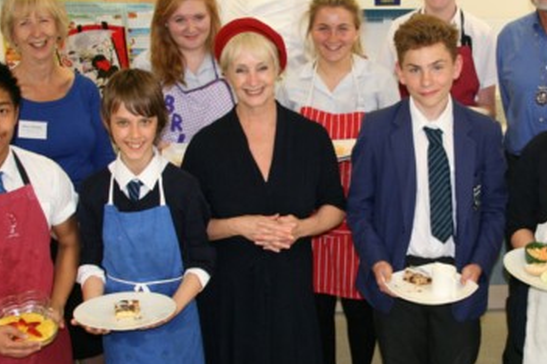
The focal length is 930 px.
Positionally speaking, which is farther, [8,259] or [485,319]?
[485,319]

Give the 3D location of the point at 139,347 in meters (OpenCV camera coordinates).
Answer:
(-0.36, 0.45, 2.57)

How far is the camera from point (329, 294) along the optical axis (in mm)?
3298

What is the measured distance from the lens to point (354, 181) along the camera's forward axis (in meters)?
2.73

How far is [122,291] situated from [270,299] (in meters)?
0.42

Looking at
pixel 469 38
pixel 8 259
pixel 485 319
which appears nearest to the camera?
pixel 8 259

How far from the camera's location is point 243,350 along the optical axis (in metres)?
2.74

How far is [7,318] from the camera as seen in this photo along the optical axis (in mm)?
2472

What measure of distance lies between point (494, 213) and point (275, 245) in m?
0.65

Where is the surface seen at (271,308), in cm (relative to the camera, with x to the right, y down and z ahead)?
(0, 37, 270)

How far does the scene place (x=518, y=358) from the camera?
109 inches

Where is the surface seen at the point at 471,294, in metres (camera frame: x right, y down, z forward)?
(0.57, 0.33, 2.65)

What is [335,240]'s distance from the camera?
3212 mm

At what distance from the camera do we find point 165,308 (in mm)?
2470

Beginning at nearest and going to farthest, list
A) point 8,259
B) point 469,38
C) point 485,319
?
1. point 8,259
2. point 469,38
3. point 485,319

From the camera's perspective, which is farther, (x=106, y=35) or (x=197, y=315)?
(x=106, y=35)

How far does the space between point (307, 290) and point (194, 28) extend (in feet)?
3.19

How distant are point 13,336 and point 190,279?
18.3 inches

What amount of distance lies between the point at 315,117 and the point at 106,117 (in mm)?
868

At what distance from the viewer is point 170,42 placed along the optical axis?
125 inches

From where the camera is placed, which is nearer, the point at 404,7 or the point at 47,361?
the point at 47,361

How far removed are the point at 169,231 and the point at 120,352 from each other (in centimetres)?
36

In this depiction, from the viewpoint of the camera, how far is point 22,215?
97.6 inches
